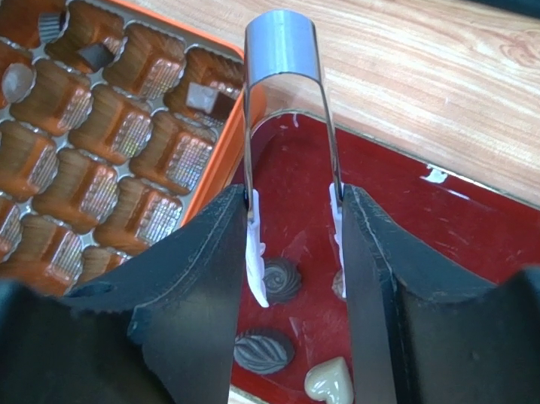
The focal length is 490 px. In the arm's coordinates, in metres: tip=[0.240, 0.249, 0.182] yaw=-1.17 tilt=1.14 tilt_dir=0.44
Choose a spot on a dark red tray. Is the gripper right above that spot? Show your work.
Dark red tray: pixel (497, 236)
Going straight down, the gripper lands at: (313, 237)
Gap right in the image ≈ 0.113 m
Gap up in the image ≈ 0.000 m
Image right, in the arm's axes = (cos(yaw), sin(yaw)) = (cos(-1.17), sin(-1.17)) = (0.390, -0.921)
Image up, in the arm's axes = (-sin(yaw), cos(yaw)) = (0.921, 0.390)
Move = gap right × image right + gap up × image up = 0.113 × (0.390, -0.921) + 0.000 × (0.921, 0.390) = (0.044, -0.104) m
Target = tip + move = (0.240, 0.249) + (0.044, -0.104) = (0.284, 0.145) m
Distance to move = √(0.044² + (-0.104)²) = 0.113 m
Lined up (within 0.02 m)? 0.113 ≥ 0.02, so no
